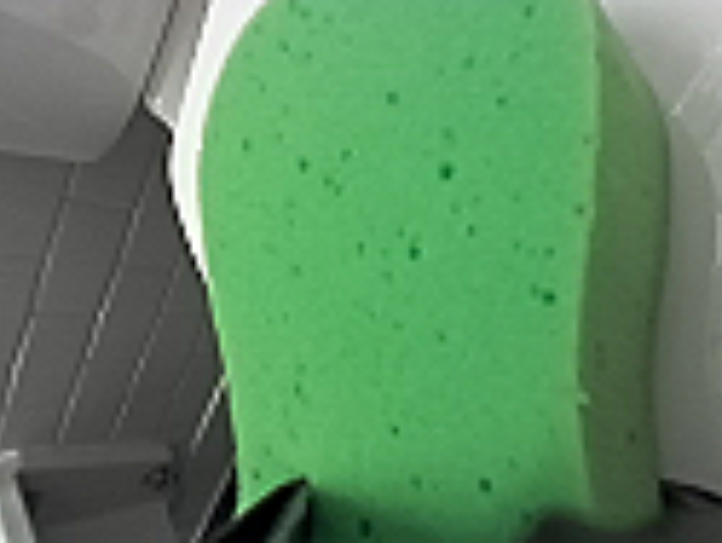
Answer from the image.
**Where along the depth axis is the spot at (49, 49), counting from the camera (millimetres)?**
292 millimetres

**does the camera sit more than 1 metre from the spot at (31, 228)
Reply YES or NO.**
NO

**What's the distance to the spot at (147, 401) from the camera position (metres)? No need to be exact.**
0.86 metres

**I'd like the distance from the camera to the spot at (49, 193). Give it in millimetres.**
606 millimetres

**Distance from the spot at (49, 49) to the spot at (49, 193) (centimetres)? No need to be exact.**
37 centimetres

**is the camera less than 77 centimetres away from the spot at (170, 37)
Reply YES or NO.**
YES

